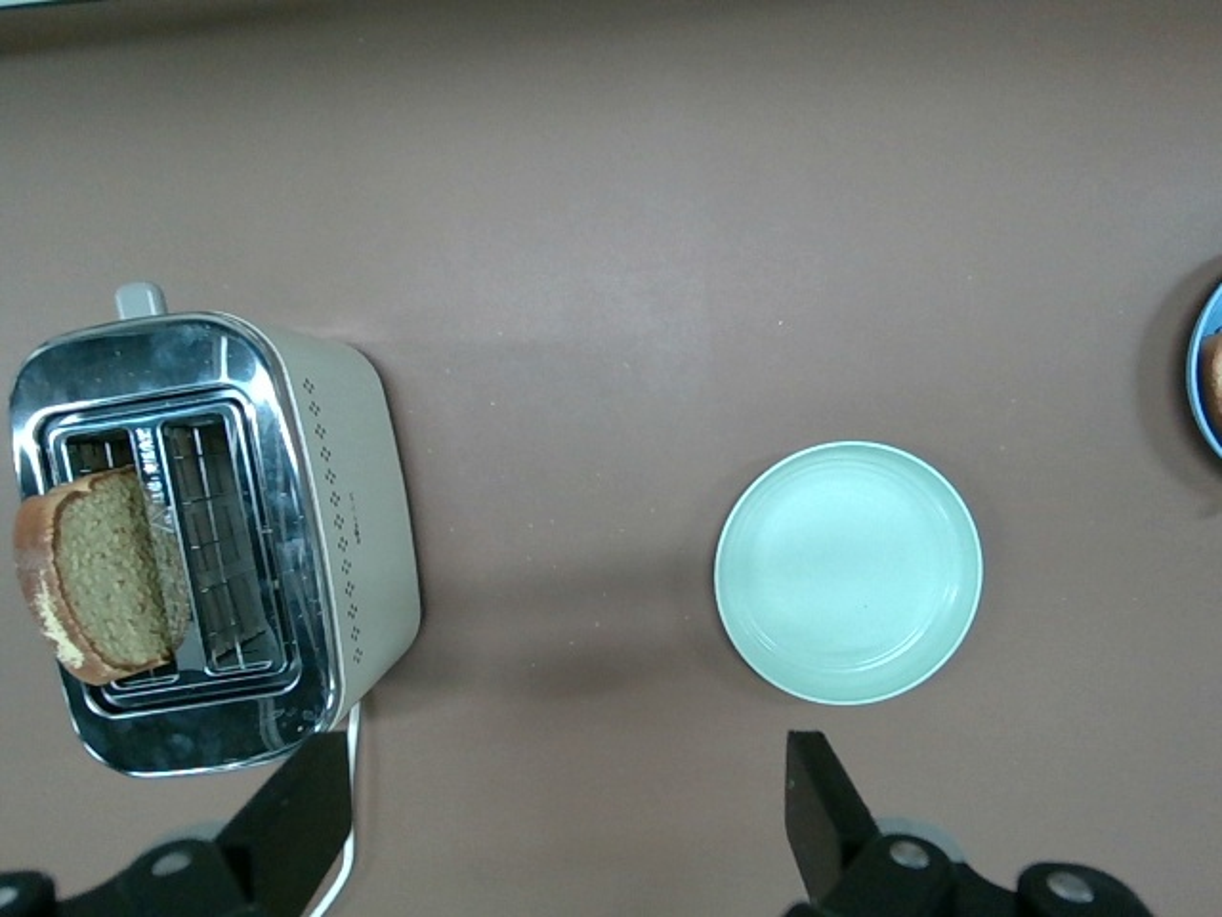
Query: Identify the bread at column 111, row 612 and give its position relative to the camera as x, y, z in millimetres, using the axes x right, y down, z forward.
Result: -254, 73, 368
